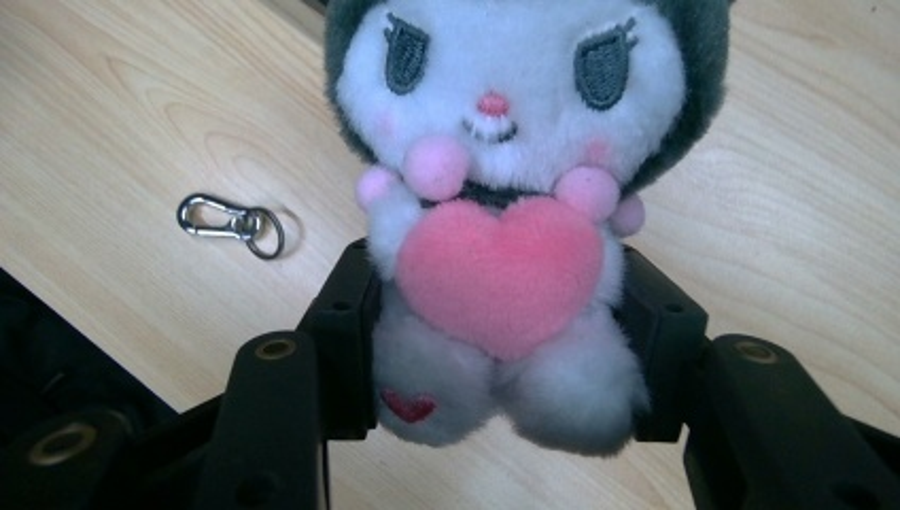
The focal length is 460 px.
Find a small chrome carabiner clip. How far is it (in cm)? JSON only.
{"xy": [245, 226], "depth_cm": 25.0}
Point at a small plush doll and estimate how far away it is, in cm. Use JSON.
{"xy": [523, 105], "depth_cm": 7.8}
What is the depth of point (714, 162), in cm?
23.1
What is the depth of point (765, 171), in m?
0.229
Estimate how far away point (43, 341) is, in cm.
32.9
